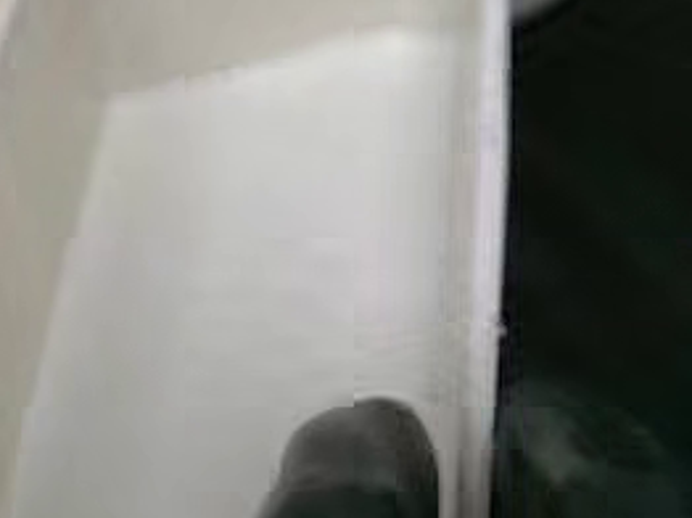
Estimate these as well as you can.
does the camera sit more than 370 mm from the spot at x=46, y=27 No.
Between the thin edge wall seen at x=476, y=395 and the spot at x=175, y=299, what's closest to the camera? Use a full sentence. Of the thin edge wall seen at x=476, y=395 and the spot at x=175, y=299, the shallower in depth is the thin edge wall seen at x=476, y=395.
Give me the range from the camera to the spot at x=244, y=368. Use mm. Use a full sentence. In camera coordinates, the spot at x=244, y=368 has a depth of 151 mm.
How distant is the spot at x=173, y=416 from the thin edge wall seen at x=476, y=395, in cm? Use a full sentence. Between the thin edge wall seen at x=476, y=395 and the spot at x=173, y=416, the distance is 7 cm.
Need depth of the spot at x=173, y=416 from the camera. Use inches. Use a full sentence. The camera sees the spot at x=173, y=416 at a depth of 6 in.
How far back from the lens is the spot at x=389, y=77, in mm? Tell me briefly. The depth of the spot at x=389, y=77 is 176 mm.
